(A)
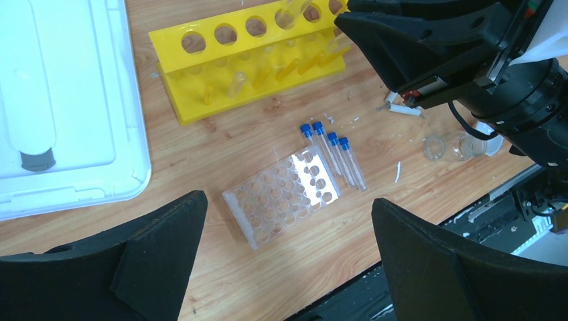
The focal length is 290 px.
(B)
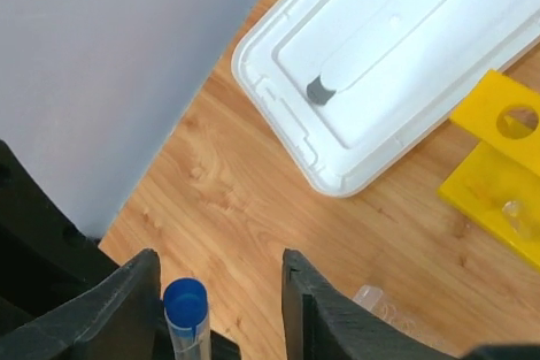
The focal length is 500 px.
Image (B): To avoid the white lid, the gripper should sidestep left.
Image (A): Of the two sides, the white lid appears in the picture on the left.
